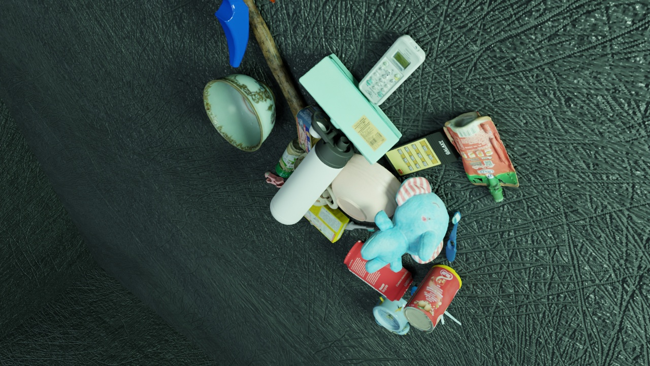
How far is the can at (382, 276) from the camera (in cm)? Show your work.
Endpoints: (349, 250), (406, 291)
True size ≈ 15.3 cm
Apparent size = √((406 - 349)² + (291 - 250)²) = 70 px
Focal length ≈ 470 px
Depth = focal length · true size / apparent size = 470 · 15.3 / 70 = 102.7 cm
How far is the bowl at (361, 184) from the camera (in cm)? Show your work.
Endpoints: (341, 171), (394, 213)
True size ≈ 12.6 cm
Apparent size = √((394 - 341)² + (213 - 171)²) = 68 px
Depth = focal length · true size / apparent size = 470 · 12.6 / 68 = 87.1 cm
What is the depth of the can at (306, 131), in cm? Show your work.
Endpoints: (309, 105), (306, 152)
True size ≈ 8.9 cm
Apparent size = √((309 - 306)² + (152 - 105)²) = 47 px
Depth = focal length · true size / apparent size = 470 · 8.9 / 47 = 89.0 cm
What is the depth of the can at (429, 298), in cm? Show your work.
Endpoints: (432, 266), (432, 331)
True size ≈ 12.6 cm
Apparent size = 331 - 266 = 65 px
Depth = focal length · true size / apparent size = 470 · 12.6 / 65 = 91.1 cm
